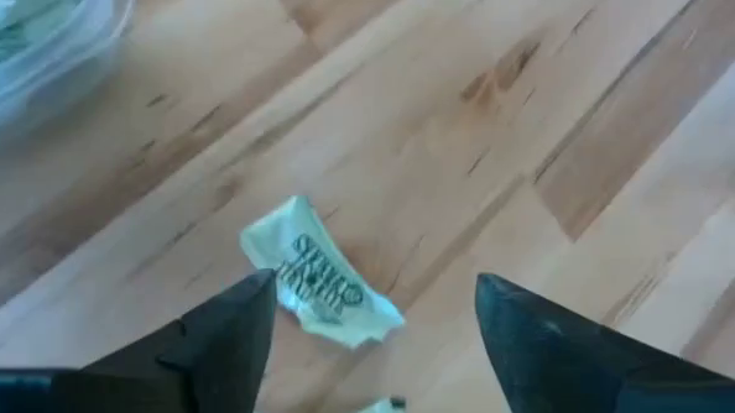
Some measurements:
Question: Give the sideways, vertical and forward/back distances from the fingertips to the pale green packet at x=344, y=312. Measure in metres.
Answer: 0.011 meters left, 0.026 meters down and 0.032 meters forward to get there.

